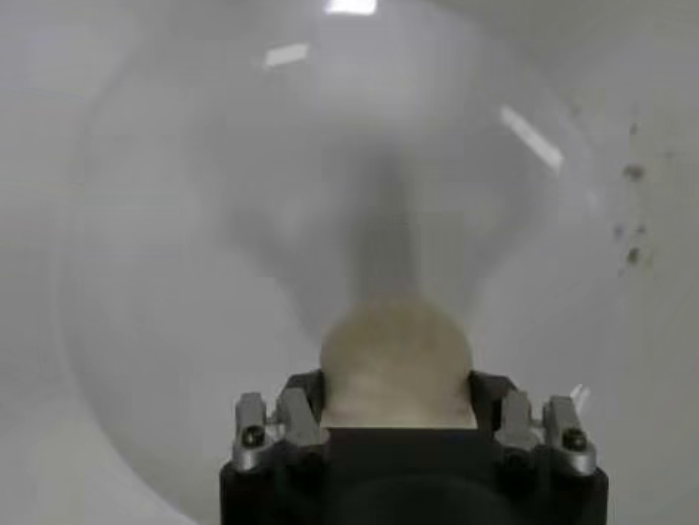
[request] Depth of point (82,91) from the viewer?
Options: 5.7 inches | 11.4 inches
[reply] 11.4 inches
[request] Tell me if the plate at (176,275) is beyond 5 inches from the camera.
Options: Yes | No
[reply] Yes
[request] How far is point (258,61) from where the picture was taken?
Options: 11.1 inches | 17.2 inches
[reply] 11.1 inches
[request] Tell me which of point (270,143) and point (256,448) sits nearer to the lens.
Options: point (256,448) | point (270,143)
[reply] point (256,448)
[request] Tell me the distance from the viewpoint to point (578,91).
Options: 26.5 inches | 12.7 inches | 6.1 inches
[reply] 12.7 inches
[request] Please tell me the depth of point (396,98) as seen from the camera.
Options: 11.7 inches | 5.3 inches | 25.7 inches
[reply] 11.7 inches
[request] Range to point (11,381)?
Options: 10.9 inches | 5.8 inches | 3.1 inches
[reply] 10.9 inches
